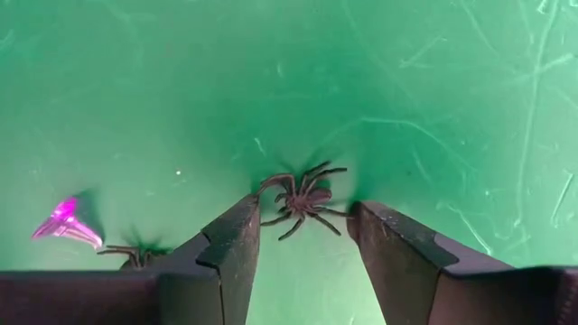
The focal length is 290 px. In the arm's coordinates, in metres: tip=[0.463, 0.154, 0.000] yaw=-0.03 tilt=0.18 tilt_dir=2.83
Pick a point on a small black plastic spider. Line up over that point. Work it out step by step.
Small black plastic spider: at (302, 200)
Going straight down, the gripper lands at: (317, 212)
Gap right in the picture ≈ -0.005 m
Gap up in the picture ≈ 0.007 m
Picture right, in the arm's axes = (cos(yaw), sin(yaw)) = (cos(-0.03), sin(-0.03)) = (1.000, -0.030)
Picture up, in the arm's axes = (-sin(yaw), cos(yaw)) = (0.030, 1.000)
Move = gap right × picture right + gap up × picture up = -0.005 × (1.000, -0.030) + 0.007 × (0.030, 1.000) = (-0.005, 0.007) m
New position = tip + move = (0.463, 0.154) + (-0.005, 0.007) = (0.458, 0.161) m
Distance to move = √((-0.005)² + 0.007²) = 0.009 m
Already lined up (within 0.02 m)? 0.009 < 0.02, so yes
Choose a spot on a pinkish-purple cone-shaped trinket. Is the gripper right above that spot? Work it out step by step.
Pinkish-purple cone-shaped trinket: at (65, 222)
Going straight down, the gripper lands at: (317, 212)
Gap right in the picture ≈ -0.101 m
Gap up in the picture ≈ -0.009 m
Picture right, in the arm's axes = (cos(yaw), sin(yaw)) = (cos(-0.03), sin(-0.03)) = (1.000, -0.030)
Picture up, in the arm's axes = (-sin(yaw), cos(yaw)) = (0.030, 1.000)
Move = gap right × picture right + gap up × picture up = -0.101 × (1.000, -0.030) + (-0.009) × (0.030, 1.000) = (-0.101, -0.006) m
New position = tip + move = (0.463, 0.154) + (-0.101, -0.006) = (0.362, 0.148) m
Distance to move = √((-0.101)² + (-0.006)²) = 0.101 m
Lined up (within 0.02 m)? 0.101 ≥ 0.02, so no
